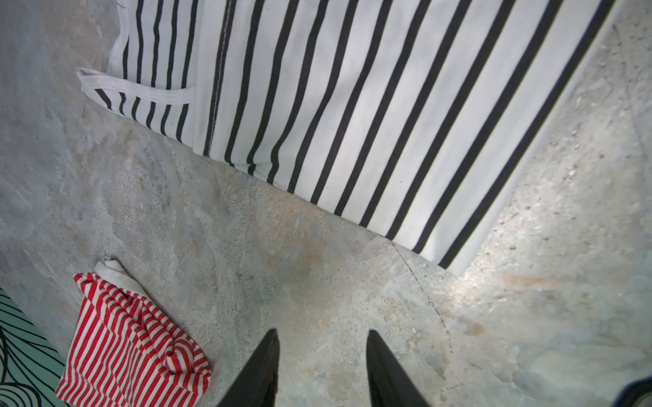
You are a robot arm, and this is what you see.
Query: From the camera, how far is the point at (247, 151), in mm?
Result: 185 mm
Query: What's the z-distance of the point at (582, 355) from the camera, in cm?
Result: 13.5 cm
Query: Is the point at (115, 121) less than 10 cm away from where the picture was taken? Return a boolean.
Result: false
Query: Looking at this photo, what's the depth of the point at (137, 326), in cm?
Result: 23.6 cm
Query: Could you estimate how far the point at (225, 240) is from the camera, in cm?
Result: 20.9 cm
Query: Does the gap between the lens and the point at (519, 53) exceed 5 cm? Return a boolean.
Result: true
